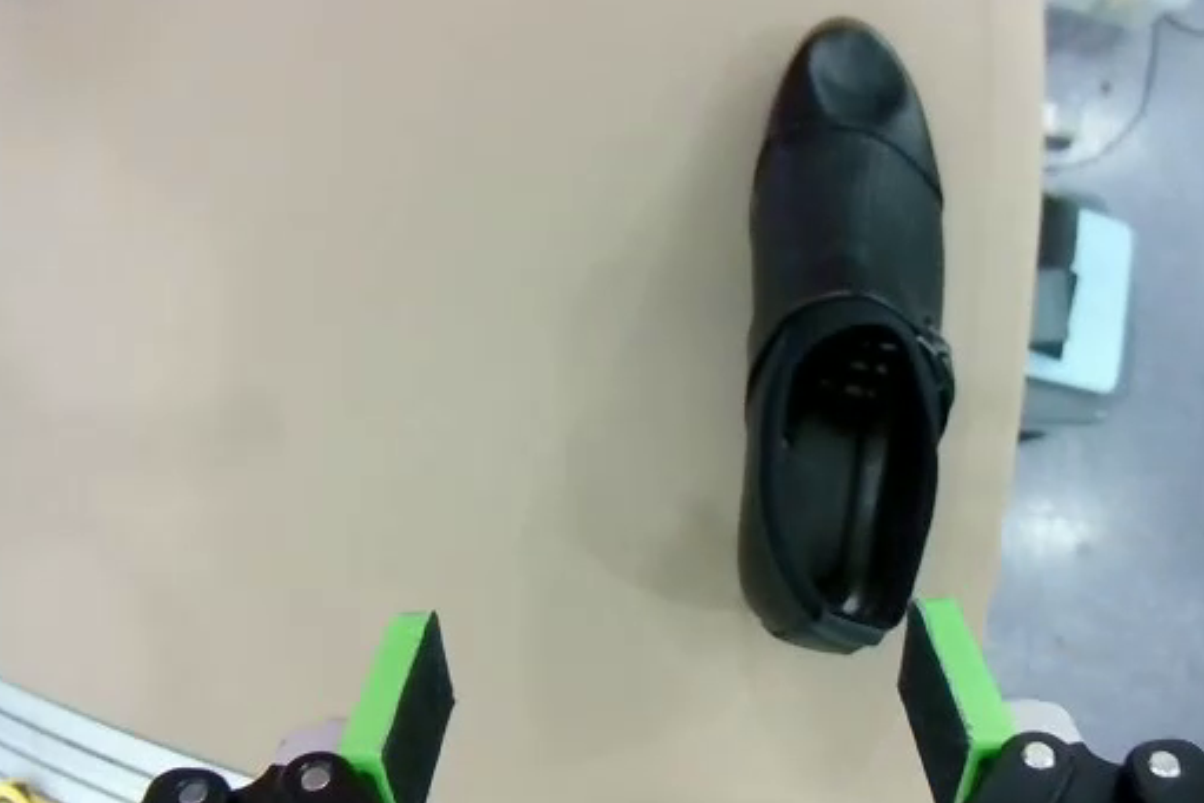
### How much distance separates the camera from the shoe at (851, 399) (cm)? Reply in plain English.
Depth: 32.1 centimetres.

### Measure the width of the shoe at (851, 399) from the image. Give it in cm. Reply in plain English.
Probably around 7.4 centimetres.

